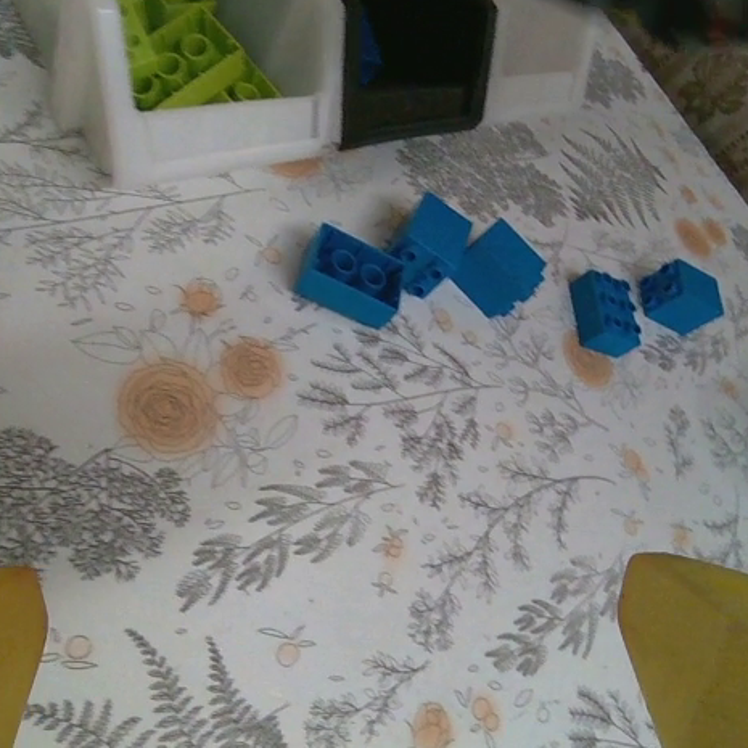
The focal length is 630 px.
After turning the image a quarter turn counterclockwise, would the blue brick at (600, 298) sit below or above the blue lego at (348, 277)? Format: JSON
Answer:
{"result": "above"}
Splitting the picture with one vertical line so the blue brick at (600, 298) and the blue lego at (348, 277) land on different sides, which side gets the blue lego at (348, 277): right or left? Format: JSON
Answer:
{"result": "left"}
